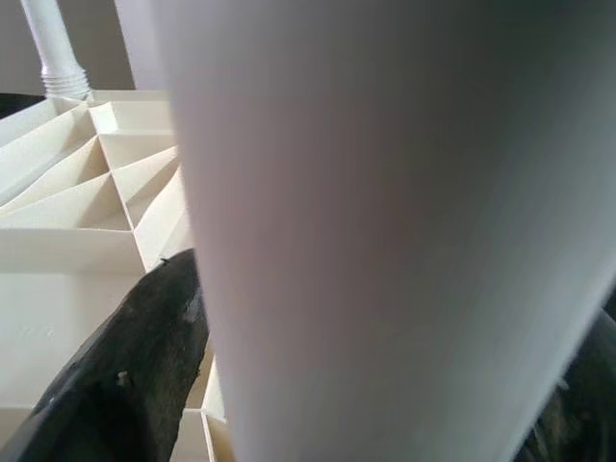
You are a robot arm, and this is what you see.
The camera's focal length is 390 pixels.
Q: What's the camera's distance to the surface at (158, 313), in millimeters?
A: 67 mm
Q: How far does the surface at (154, 358) sit from the surface at (306, 251), in millimeters?
A: 35 mm
Q: Is the surface at (154, 358) in front of the surface at (603, 37), as seen from the camera? Reply YES or NO.
A: NO
Q: Estimate how far the surface at (558, 393) lies from the surface at (603, 37) in the physical scene. Report lengths in millimeters.
A: 54 mm
Q: How far off is the surface at (450, 35) from whoever took this picture, in millimeters?
A: 34 mm
Q: The surface at (158, 313) is how far from the surface at (450, 35), in millimeters?
A: 60 mm
Q: Say the depth of the surface at (589, 205). Report lengths in millimeters.
A: 43 mm
Q: What is the distance between the camera and the surface at (306, 251), in millimeters?
A: 47 mm
